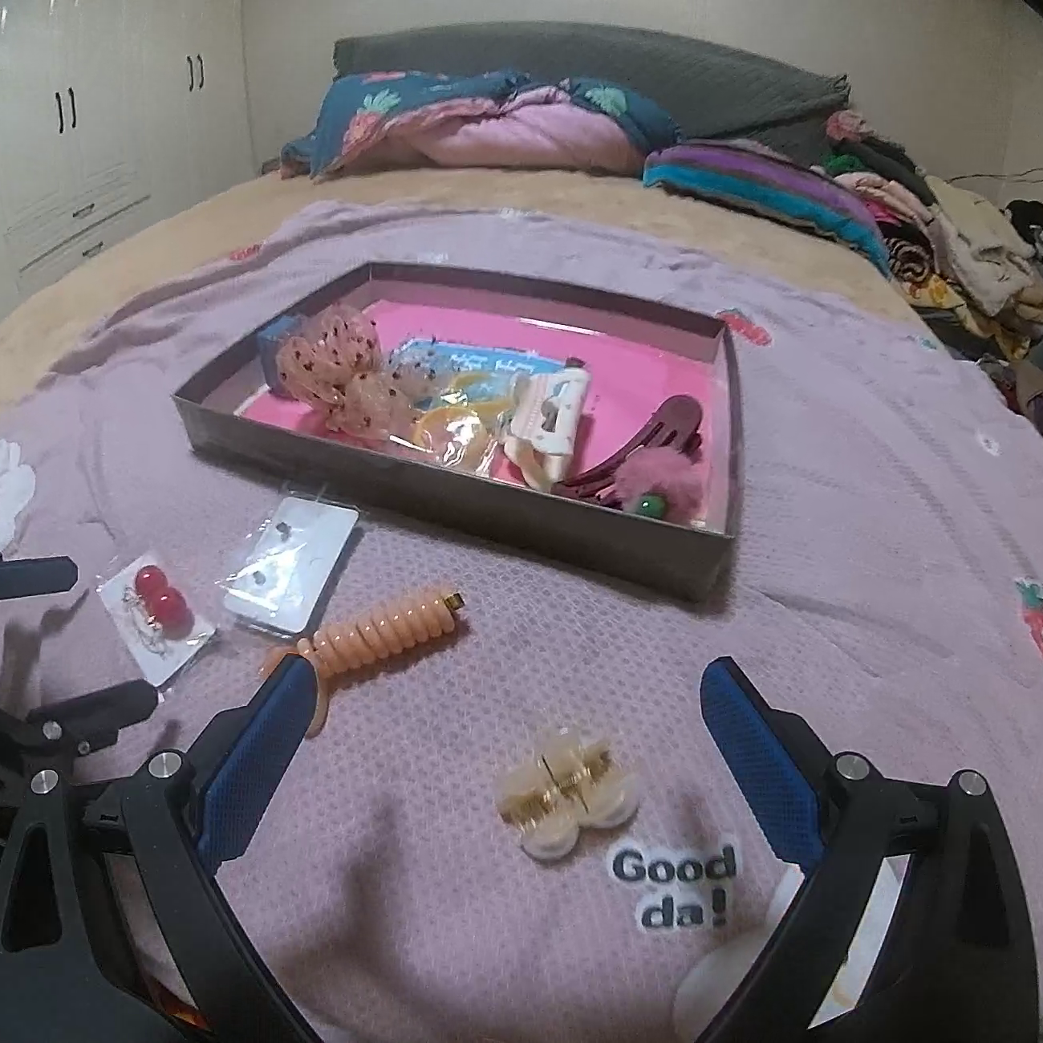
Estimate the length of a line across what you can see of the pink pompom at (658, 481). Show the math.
True span ≈ 3.8 cm
Edge pixels: (615, 471), (701, 491)
Span in the image = √((701 - 615)² + (491 - 471)²) = 88 px
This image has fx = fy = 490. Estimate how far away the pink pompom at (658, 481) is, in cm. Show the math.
Distance = focal length × true span / span in the image = 490 × 3.8 / 88 = 21.2 cm
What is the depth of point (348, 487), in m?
0.224
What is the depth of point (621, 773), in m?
0.147
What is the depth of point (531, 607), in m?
0.195
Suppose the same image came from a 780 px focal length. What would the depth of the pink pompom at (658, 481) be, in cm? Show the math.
Distance = focal length × true span / span in the image = 780 × 3.8 / 88 = 33.7 cm
